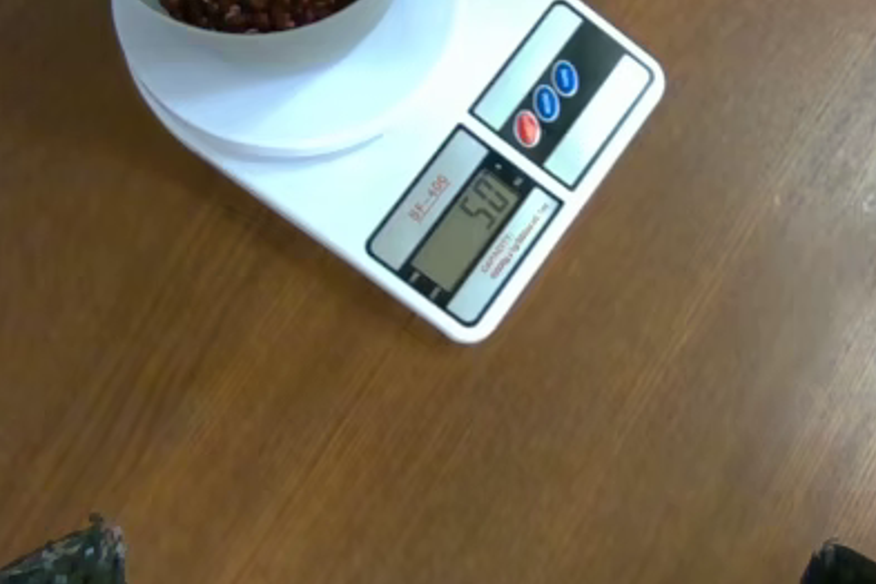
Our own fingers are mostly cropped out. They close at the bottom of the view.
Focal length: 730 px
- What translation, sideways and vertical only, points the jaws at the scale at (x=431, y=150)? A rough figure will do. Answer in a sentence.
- Pointing the fingers straight at the scale calls for a shift of 2 cm to the left and 0 cm up.
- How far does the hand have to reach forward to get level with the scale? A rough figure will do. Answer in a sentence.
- Projected onto the approach axis, the distance from the fingertips to the scale comes to 23 cm.
